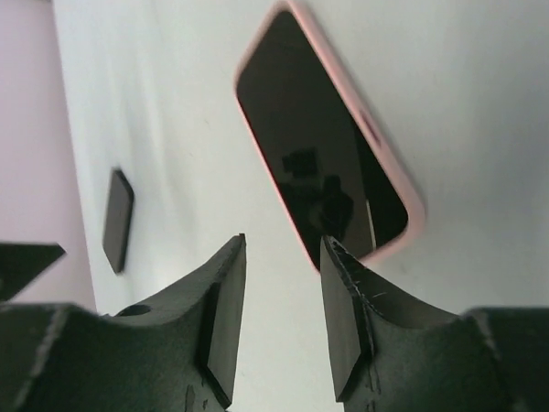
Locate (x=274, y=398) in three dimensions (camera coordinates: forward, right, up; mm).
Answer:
(266, 0, -144)

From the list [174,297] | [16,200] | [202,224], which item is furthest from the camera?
[16,200]

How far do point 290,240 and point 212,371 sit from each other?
0.151 m

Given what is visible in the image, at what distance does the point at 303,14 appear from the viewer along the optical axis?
191mm

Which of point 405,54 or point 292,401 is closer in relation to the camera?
point 405,54

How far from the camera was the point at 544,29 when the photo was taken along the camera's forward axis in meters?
0.117

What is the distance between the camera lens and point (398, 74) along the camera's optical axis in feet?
0.528

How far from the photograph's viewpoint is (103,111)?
1.708 ft

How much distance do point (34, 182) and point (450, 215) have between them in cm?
75.4

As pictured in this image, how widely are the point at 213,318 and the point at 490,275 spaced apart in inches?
4.50

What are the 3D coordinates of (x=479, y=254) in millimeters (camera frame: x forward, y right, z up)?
(142, 83, -20)

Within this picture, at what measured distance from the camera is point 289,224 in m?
0.230

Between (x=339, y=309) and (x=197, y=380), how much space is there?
43mm

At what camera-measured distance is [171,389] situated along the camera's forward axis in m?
0.062

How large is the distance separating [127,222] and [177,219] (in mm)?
141

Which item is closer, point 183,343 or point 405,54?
point 183,343

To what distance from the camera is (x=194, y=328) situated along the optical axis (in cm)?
7.0

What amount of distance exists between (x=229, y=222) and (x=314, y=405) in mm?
144

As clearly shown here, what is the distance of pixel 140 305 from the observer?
83 millimetres

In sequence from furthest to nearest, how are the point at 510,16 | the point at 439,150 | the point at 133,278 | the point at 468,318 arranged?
the point at 133,278 → the point at 439,150 → the point at 510,16 → the point at 468,318

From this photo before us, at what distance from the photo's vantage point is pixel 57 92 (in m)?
0.726

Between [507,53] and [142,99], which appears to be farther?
[142,99]

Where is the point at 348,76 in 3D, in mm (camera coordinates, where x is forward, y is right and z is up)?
(183, 38, 67)
